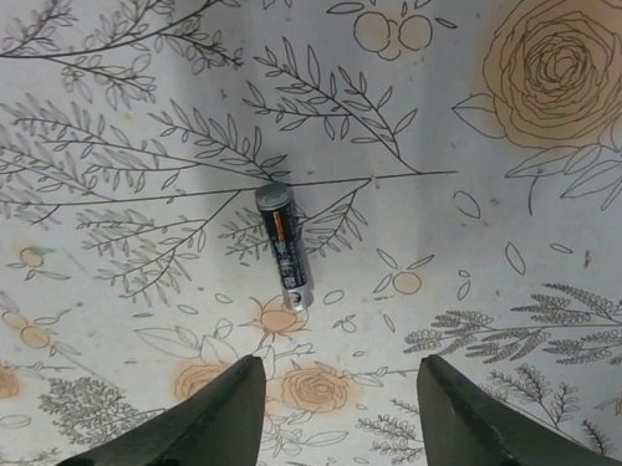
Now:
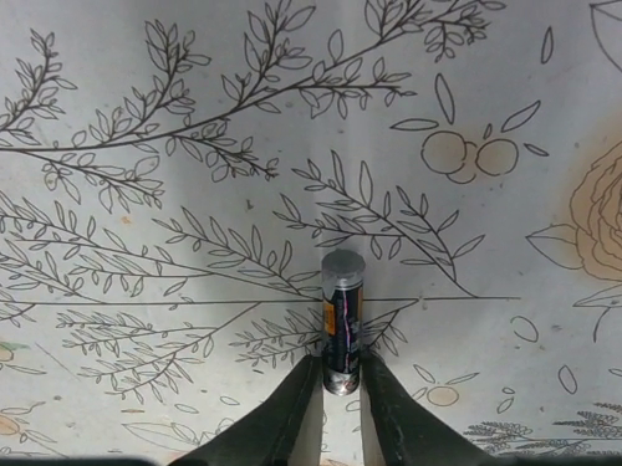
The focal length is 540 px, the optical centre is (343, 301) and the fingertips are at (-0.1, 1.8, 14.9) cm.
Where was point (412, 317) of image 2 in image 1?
[368, 197]
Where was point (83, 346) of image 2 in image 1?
[99, 246]
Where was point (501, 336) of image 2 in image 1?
[448, 213]
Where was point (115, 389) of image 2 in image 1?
[126, 292]
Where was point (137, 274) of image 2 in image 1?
[139, 168]
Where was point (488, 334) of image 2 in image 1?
[436, 212]
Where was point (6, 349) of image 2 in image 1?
[37, 254]
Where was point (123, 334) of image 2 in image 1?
[131, 232]
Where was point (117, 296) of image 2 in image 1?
[124, 192]
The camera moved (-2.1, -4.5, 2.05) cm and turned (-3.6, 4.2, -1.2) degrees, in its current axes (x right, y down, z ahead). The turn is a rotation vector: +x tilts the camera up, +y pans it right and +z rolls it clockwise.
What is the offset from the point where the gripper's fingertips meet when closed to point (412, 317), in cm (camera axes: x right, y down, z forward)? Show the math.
Match in image 1: (368, 197)
Lens distortion: small
Without the rotation = (368, 197) rotated by (3.6, -4.2, 1.2) degrees = (331, 162)
Disparity in y = 162 - 317 = -155 px
Pixels from centre = 162 - 301 = -139 px
Depth = (focal length * move down - pixels from centre * move ahead) / disparity = (540 * (-4.5) - (-139) * 2.05) / (-155) = (-2430 - (-284.95)) / (-155) = -2145.05 / (-155) = 13.8 cm
Right of the camera = (x - centre x) * depth / focal length = (412 - 343) * 13.8 / 540 = 1.8 cm
Down from the camera = (y - centre y) * depth / focal length = (317 - 301) * 13.8 / 540 = 0.4 cm
Offset = (right, down, depth) - fingertips = (1.8, 0.4, 13.8) - (-0.1, 1.8, 14.9) = (1.9, -1.4, -1.1) cm
Is that point where the fingertips would close? maybe
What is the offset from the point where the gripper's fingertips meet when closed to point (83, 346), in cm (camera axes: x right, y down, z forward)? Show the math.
Match in image 1: (99, 246)
Lens distortion: small
Without the rotation = (99, 246) rotated by (3.6, -4.2, 1.2) degrees = (49, 203)
Disparity in y = 203 - 346 = -143 px
Pixels from centre = 203 - 301 = -98 px
Depth = (focal length * move down - pixels from centre * move ahead) / disparity = (540 * (-4.5) - (-98) * 2.05) / (-143) = (-2430 - (-200.9)) / (-143) = -2229.1 / (-143) = 15.6 cm
Right of the camera = (x - centre x) * depth / focal length = (83 - 343) * 15.6 / 540 = -7.5 cm
Down from the camera = (y - centre y) * depth / focal length = (346 - 301) * 15.6 / 540 = 1.3 cm
Offset = (right, down, depth) - fingertips = (-7.5, 1.3, 15.6) - (-0.1, 1.8, 14.9) = (-7.4, -0.5, 0.7) cm
Is that point where the fingertips would close? no
